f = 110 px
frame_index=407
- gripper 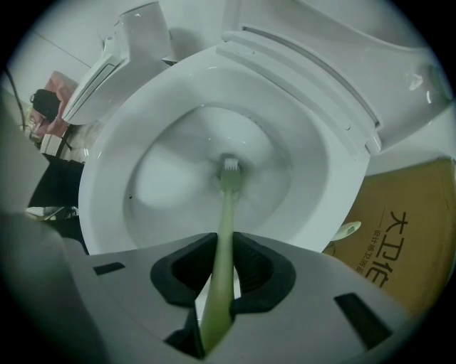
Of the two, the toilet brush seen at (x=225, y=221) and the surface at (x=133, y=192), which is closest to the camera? the toilet brush seen at (x=225, y=221)
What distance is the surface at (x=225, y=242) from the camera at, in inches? 4.1 inches
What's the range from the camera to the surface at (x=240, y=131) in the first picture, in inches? 10.7 inches
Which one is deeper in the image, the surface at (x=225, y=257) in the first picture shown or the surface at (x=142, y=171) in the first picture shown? the surface at (x=142, y=171) in the first picture shown
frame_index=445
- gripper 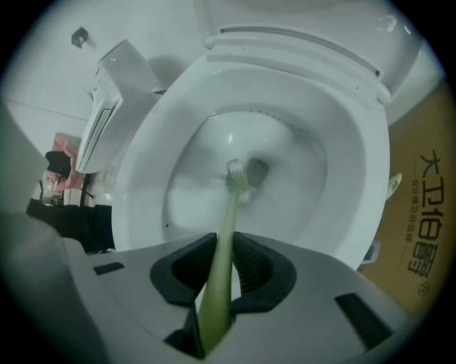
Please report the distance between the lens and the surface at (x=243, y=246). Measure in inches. 3.4 inches
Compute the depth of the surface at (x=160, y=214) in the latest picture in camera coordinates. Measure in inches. 7.6 inches
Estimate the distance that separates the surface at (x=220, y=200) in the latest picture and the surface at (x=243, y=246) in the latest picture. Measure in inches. 8.4 inches
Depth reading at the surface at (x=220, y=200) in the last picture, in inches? 11.6 inches
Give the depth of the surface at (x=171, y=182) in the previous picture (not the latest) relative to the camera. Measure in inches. 10.9 inches
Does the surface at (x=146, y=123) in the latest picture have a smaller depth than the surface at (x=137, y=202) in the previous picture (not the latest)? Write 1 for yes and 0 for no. 1
